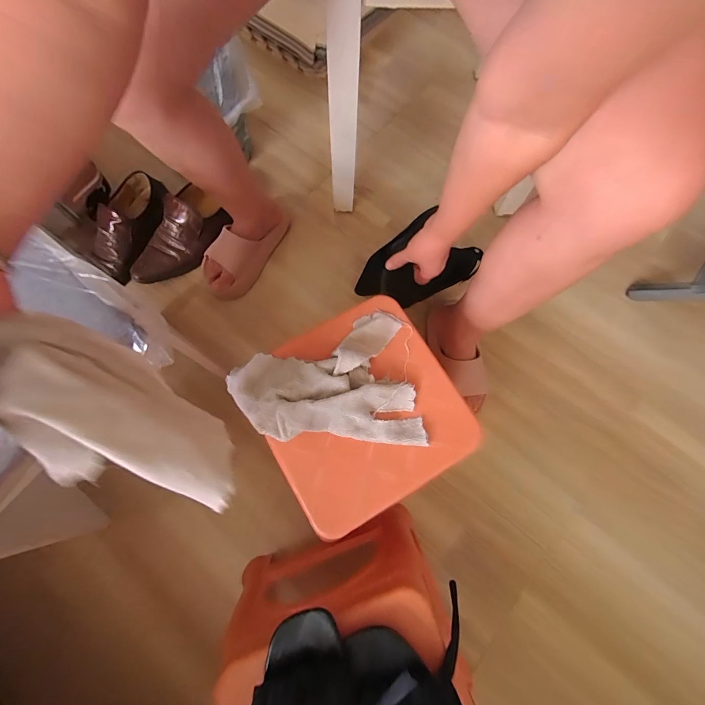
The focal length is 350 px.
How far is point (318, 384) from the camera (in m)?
0.370
